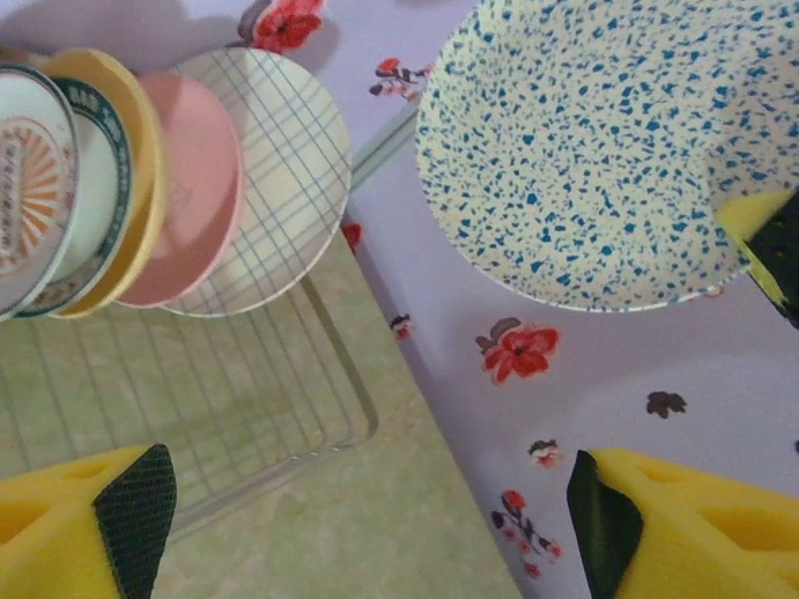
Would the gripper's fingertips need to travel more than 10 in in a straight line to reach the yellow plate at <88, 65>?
Yes
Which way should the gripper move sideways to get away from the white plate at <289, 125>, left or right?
right
